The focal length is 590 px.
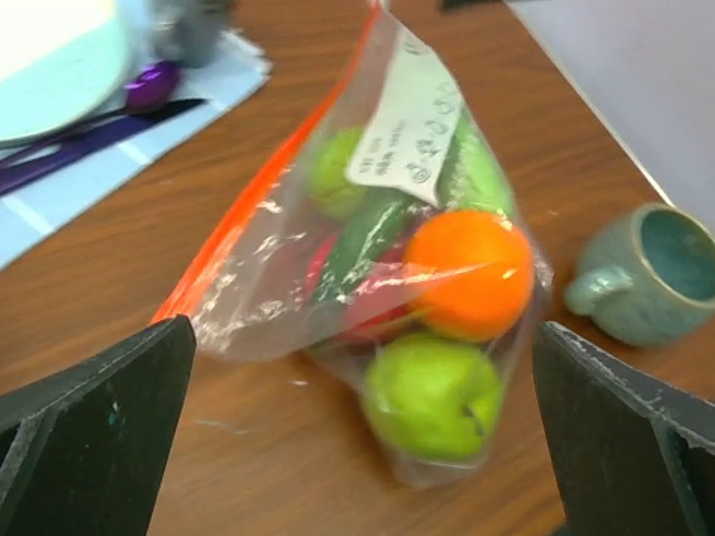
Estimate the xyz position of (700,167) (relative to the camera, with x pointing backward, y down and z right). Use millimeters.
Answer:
(-612, -110, 376)

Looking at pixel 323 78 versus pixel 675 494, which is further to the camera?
pixel 323 78

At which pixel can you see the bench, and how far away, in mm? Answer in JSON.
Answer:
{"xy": [280, 479], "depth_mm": 356}

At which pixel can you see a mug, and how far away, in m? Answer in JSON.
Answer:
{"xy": [652, 277], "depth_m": 0.412}

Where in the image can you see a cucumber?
[365, 237]

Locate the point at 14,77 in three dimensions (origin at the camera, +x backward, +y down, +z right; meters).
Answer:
(-0.424, -0.137, -0.245)

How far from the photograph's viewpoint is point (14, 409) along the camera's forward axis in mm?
93

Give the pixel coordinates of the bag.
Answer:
(398, 177)

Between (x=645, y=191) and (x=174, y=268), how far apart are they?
469mm

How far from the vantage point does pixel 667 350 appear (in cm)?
49.4

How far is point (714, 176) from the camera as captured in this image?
60.2 centimetres

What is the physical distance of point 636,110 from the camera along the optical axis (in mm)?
653

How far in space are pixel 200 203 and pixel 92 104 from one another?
0.10 metres

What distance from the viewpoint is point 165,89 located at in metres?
0.44

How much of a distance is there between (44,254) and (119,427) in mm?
309

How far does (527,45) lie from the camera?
65.3 cm

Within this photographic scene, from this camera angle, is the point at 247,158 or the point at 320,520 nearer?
the point at 320,520

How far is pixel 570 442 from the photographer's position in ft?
0.39

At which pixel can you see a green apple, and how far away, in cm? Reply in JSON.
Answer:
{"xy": [431, 395], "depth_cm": 30.7}

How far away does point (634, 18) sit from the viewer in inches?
24.39

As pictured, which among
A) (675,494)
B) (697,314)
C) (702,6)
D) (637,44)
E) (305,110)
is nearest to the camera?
(675,494)

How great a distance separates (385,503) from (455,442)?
0.274ft
